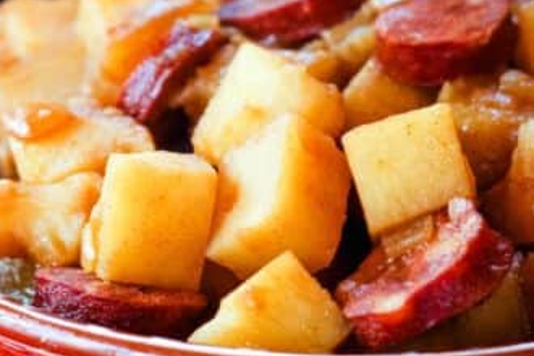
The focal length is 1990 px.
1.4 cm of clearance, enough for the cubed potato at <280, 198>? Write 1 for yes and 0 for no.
0
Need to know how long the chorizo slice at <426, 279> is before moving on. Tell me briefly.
Roughly 3.3 cm at its longest.
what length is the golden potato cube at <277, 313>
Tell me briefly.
2.9 cm.
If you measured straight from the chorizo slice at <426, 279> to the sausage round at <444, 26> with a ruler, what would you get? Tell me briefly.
Best guess: 6.4 cm.
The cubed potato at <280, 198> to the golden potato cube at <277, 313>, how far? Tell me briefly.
Best guess: 2.3 cm.
